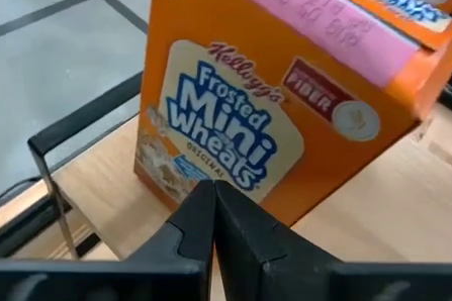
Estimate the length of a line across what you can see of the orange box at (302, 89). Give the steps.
Real span ≈ 8.4 cm
Edges: (144, 70), (430, 105)
Span in the image = √((430 − 144)² + (105 − 70)²) = 288 px
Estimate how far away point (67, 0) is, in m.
1.815
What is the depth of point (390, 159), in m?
0.223
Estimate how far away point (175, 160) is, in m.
0.139
